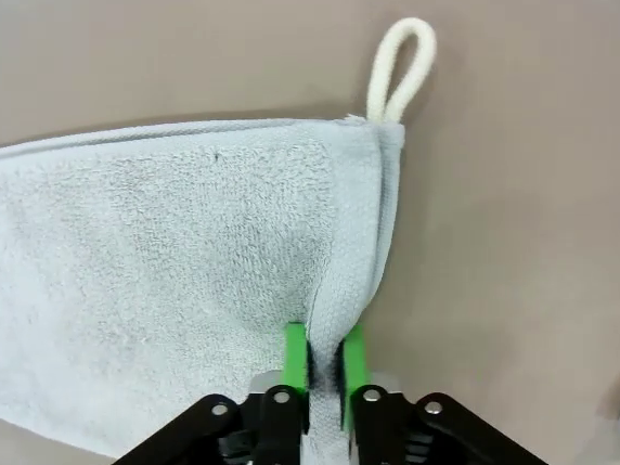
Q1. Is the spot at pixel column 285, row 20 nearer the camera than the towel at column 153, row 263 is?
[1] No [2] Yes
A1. 2

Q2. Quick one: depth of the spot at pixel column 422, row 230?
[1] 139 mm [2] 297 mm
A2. 1

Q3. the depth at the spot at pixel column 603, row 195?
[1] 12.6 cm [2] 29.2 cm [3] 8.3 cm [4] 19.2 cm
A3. 1

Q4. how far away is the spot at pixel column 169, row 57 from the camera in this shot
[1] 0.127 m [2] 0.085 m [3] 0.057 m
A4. 1

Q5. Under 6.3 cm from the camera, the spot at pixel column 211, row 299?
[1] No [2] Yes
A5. 1

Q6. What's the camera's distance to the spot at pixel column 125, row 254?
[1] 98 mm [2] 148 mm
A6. 2

